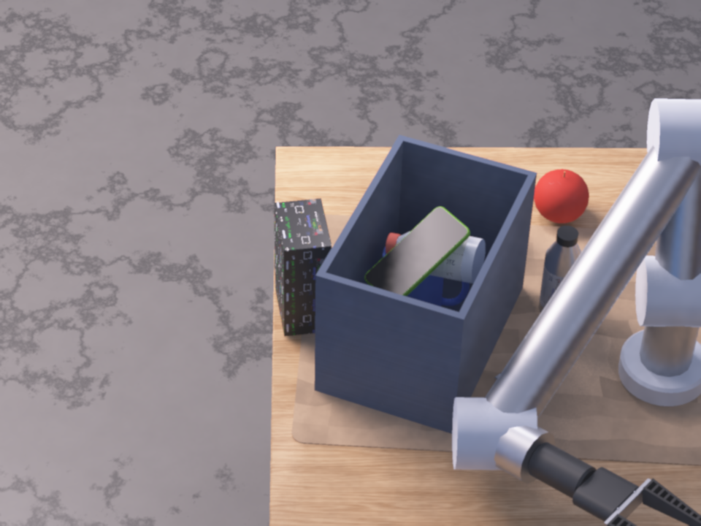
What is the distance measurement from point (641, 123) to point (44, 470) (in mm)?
1533

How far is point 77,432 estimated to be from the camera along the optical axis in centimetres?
333.8

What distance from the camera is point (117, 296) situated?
3.59 metres

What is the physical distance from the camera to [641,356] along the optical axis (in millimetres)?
2502

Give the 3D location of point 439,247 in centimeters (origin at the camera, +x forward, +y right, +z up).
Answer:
(244.3, 11.8, 2.1)

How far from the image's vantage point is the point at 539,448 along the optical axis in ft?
7.50

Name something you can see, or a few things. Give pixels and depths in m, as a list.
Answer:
- phone (418, 253): 2.451 m

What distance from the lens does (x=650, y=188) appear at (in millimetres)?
2319

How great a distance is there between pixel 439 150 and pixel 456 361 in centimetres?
33.0

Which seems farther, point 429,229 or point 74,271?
point 74,271

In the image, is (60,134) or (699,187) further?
(60,134)

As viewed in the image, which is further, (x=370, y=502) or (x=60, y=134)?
(x=60, y=134)

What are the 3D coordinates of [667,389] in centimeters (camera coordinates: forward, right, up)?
(247.2, 42.5, -17.0)

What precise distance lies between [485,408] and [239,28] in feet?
6.79

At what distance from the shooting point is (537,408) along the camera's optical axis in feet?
7.61

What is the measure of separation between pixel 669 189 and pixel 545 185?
0.41 meters

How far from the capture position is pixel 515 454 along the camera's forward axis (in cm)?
228.3

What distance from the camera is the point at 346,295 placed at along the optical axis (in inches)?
92.62
